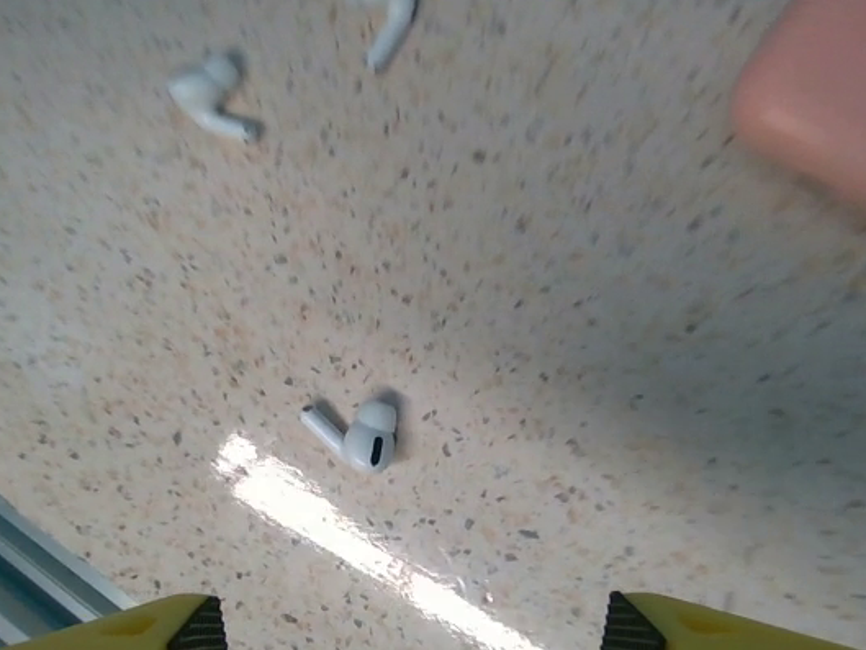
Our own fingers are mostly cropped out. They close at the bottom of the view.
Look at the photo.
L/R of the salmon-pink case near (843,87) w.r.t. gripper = right
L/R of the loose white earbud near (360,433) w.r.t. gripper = left
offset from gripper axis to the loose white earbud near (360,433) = 1.4 cm left, 2.3 cm down
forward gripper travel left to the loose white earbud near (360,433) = 9.6 cm
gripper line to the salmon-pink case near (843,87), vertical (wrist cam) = 7.0 cm up
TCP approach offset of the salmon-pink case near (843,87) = 8.6 cm
